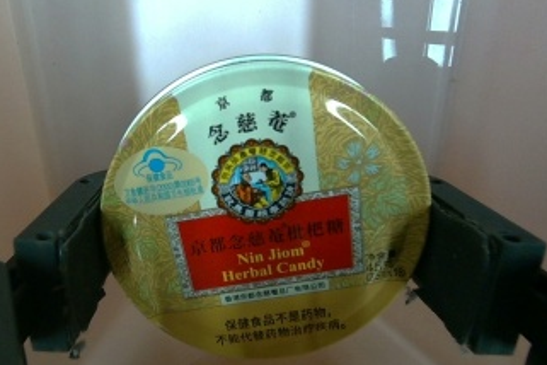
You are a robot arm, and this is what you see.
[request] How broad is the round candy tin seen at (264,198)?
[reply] 6.1 centimetres
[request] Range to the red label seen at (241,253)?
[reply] 7.2 centimetres
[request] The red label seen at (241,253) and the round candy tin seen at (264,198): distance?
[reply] 1.2 centimetres
